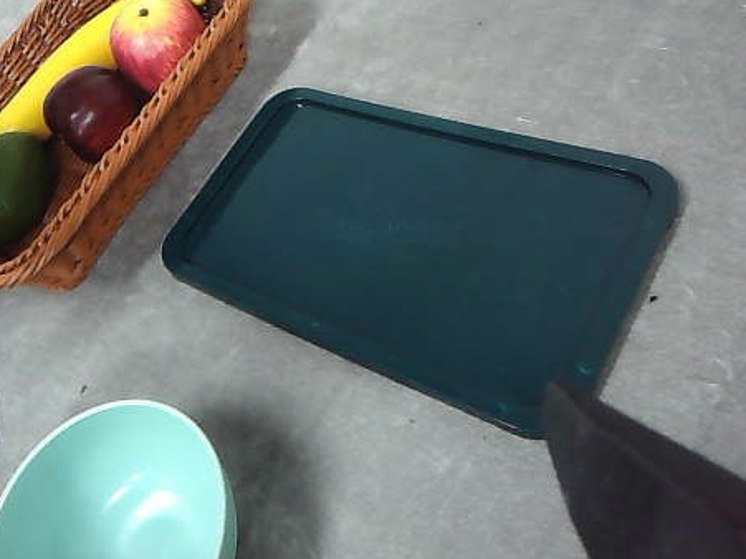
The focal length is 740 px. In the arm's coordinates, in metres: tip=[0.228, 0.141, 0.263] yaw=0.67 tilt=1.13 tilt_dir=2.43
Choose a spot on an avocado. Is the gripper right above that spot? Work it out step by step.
Avocado: at (5, 186)
Where the gripper would land: below the picture
Error right in the picture ≈ -0.260 m
Error up in the picture ≈ 0.298 m
Picture right, in the arm's axes = (cos(yaw), sin(yaw)) = (cos(0.67), sin(0.67)) = (0.784, 0.621)
Picture up, in the arm's axes = (-sin(yaw), cos(yaw)) = (-0.621, 0.784)
Move = error right · picture right + error up · picture up = -0.260 · (0.784, 0.621) + 0.298 · (-0.621, 0.784) = (-0.389, 0.072) m
Goal = tip + move = (0.228, 0.141) + (-0.389, 0.072) = (-0.161, 0.213) m
Length of the move = √((-0.389)² + 0.072²) = 0.396 m
Lined up (within 0.02 m)? 0.396 ≥ 0.02, so no
